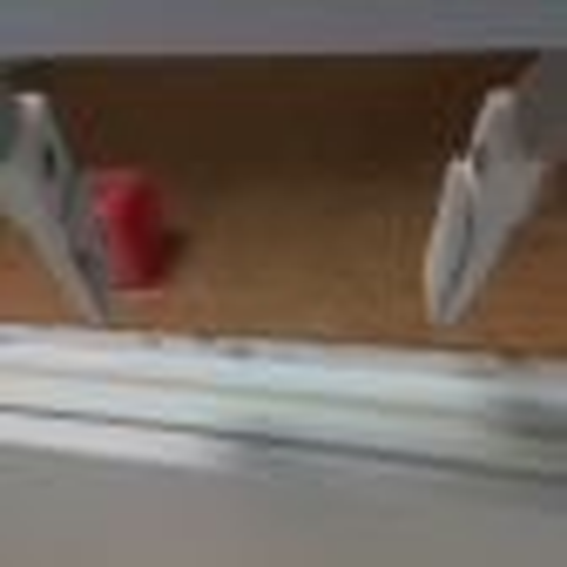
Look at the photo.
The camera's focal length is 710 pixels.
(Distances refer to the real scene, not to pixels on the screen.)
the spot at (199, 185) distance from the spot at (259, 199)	3.9 cm
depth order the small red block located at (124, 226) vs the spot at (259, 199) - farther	The spot at (259, 199)
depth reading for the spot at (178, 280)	28.1 cm
